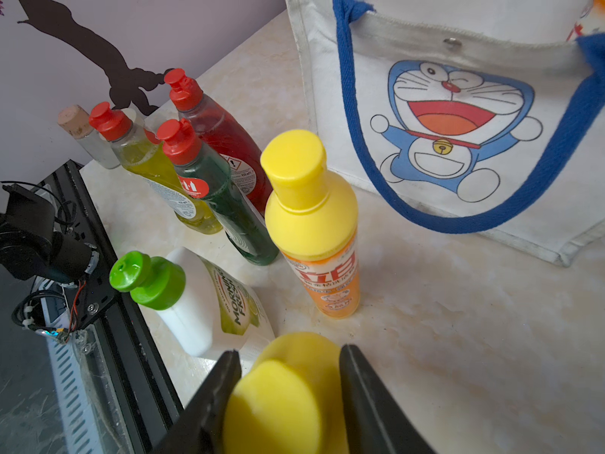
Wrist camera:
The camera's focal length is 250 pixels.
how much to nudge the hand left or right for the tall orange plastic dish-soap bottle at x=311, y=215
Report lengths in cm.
0.9 centimeters to the right
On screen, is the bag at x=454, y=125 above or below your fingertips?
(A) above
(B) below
(A) above
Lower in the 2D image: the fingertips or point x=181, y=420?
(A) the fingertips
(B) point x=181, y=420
(B) point x=181, y=420
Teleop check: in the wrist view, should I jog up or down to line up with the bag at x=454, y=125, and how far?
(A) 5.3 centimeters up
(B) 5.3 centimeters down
(A) 5.3 centimeters up
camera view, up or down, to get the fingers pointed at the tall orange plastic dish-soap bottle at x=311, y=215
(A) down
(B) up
(B) up
